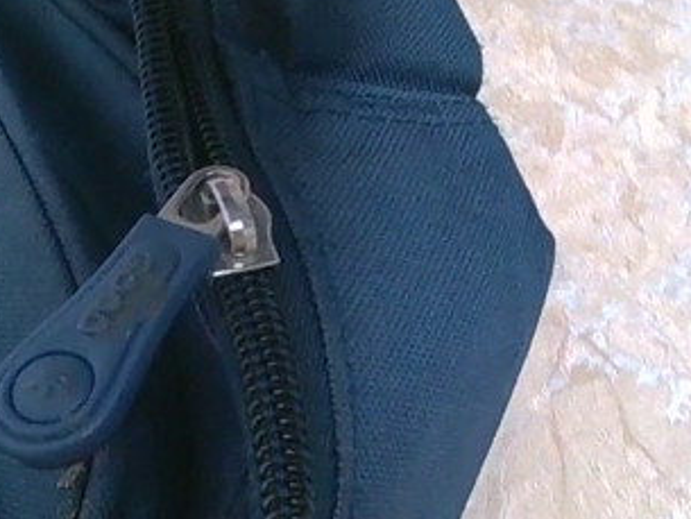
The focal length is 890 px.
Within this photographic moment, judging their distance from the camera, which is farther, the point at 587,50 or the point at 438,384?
the point at 587,50

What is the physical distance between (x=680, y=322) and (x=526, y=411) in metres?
0.04

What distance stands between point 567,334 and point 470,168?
0.08m

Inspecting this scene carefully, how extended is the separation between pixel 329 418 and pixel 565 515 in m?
0.10

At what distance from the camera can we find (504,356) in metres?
0.15

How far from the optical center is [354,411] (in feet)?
0.40

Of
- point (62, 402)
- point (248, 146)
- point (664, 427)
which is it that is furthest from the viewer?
point (664, 427)

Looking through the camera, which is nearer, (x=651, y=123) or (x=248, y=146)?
(x=248, y=146)

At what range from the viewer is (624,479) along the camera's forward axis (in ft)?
0.63

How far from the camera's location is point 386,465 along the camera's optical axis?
125 millimetres

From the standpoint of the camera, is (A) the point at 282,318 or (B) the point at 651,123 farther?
(B) the point at 651,123

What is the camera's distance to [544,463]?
7.75 inches

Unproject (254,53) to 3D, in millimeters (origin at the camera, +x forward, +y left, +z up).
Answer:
(142, 14, 32)

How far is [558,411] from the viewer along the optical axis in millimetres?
203

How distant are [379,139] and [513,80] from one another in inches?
5.03

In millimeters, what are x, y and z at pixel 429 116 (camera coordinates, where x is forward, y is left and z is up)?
(148, -13, 23)

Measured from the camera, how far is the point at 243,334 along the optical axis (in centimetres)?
10.6

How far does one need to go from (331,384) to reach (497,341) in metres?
0.04

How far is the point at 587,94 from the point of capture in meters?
0.25

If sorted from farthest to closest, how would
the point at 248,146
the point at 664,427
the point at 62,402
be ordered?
1. the point at 664,427
2. the point at 248,146
3. the point at 62,402

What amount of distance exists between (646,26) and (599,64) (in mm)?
19

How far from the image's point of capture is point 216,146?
122 mm

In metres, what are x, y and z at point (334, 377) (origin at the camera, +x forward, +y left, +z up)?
(0.120, 0.002, -0.016)
